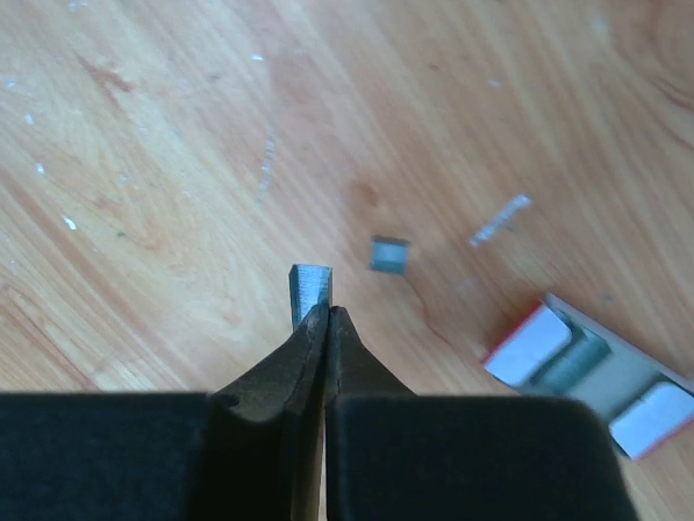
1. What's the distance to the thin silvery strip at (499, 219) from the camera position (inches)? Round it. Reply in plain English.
Depth: 6 inches.
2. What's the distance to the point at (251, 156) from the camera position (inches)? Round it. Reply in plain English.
Depth: 7 inches.
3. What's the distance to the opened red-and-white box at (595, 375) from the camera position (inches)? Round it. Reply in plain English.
Depth: 7 inches.
